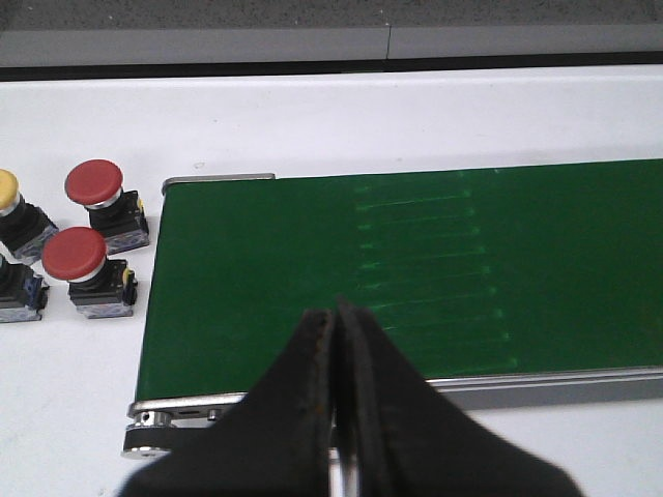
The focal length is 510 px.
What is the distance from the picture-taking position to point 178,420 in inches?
11.06

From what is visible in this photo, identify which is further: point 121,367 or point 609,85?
point 609,85

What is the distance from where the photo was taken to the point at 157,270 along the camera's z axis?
32.0 centimetres

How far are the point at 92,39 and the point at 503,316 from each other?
43.9cm

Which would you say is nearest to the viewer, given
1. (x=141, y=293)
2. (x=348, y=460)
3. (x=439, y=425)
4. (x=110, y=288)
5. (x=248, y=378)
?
(x=439, y=425)

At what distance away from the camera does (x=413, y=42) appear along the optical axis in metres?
0.502

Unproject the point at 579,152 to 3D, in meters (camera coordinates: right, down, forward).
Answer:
(0.223, -0.066, 0.463)

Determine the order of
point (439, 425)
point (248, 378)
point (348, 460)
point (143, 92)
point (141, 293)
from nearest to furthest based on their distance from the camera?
point (439, 425) → point (348, 460) → point (248, 378) → point (141, 293) → point (143, 92)

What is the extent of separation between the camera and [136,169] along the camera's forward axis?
0.450 meters

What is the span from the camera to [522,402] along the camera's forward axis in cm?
33.0

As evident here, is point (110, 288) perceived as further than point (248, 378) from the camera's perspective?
Yes

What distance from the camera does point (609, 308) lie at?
306mm

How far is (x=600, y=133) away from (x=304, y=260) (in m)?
0.326

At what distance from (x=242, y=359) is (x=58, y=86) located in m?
0.378

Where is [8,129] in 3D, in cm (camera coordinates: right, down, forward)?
(-30.1, -8.9, 47.6)

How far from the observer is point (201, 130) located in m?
0.476

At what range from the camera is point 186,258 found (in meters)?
0.325

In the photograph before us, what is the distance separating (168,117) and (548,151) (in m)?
0.354

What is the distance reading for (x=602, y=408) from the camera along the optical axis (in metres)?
0.340

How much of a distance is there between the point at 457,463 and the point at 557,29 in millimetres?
527

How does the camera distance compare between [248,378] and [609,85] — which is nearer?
[248,378]

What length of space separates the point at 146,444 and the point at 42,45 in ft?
1.325

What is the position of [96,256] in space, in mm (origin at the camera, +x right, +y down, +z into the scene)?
(-147, 19, 319)
